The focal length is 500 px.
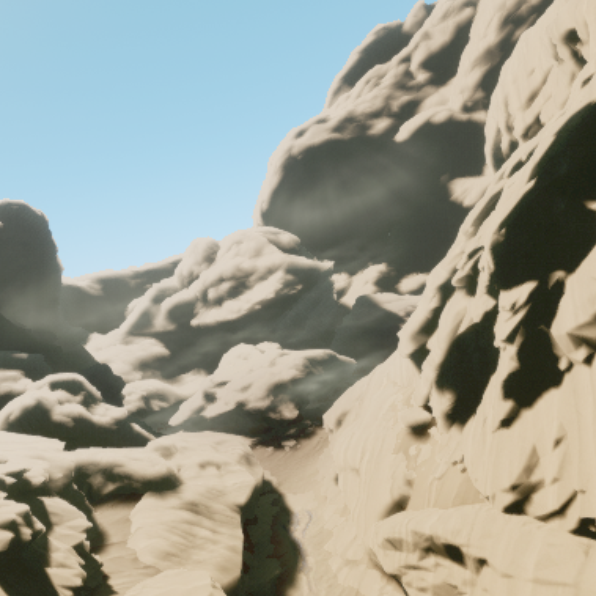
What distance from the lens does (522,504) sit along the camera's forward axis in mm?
15647

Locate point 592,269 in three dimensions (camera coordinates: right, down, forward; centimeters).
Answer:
(768, -62, 1376)

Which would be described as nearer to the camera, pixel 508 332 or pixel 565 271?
pixel 565 271

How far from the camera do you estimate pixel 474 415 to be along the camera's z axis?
68.2ft

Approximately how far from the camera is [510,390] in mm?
17753

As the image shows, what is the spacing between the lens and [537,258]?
16796mm

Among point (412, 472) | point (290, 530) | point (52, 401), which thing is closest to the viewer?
point (412, 472)

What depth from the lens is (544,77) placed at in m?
37.1

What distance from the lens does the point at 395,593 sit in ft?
63.8

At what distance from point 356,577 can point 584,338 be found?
1472 centimetres

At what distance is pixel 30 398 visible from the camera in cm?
3110

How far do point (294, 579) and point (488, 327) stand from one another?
15.0 m

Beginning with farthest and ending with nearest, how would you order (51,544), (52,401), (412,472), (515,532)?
1. (52,401)
2. (412,472)
3. (51,544)
4. (515,532)

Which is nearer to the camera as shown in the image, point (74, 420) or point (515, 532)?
point (515, 532)

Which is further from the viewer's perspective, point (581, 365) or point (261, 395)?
point (261, 395)

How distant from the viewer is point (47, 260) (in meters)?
60.6

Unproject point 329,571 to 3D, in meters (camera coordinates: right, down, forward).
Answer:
(1.56, 13.50, 23.06)

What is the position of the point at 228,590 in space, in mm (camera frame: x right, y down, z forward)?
(-2970, 12601, 19885)

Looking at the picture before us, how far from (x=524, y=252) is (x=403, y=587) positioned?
502 inches

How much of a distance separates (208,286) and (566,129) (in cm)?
6783

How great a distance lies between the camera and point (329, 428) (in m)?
35.3

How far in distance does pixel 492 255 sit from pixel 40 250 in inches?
2227

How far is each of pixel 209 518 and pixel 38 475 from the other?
8420 millimetres
